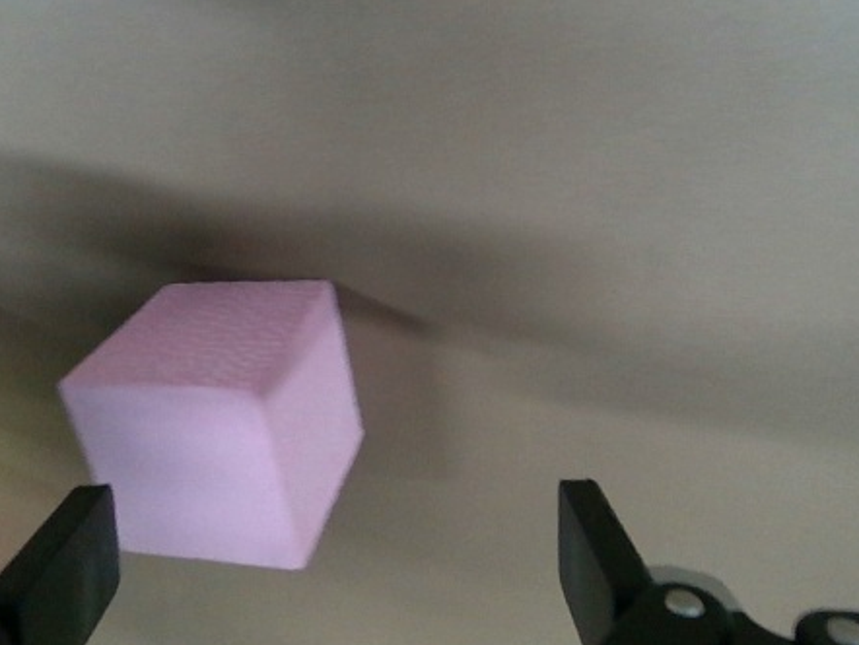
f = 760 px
Check this for me: is the pink block @ column 214, row 410 wider than 6 cm? Yes or no?
yes
Picture the camera frozen in place: which way must the pink block @ column 214, row 410 move to reach the horizontal centre of the image?
right
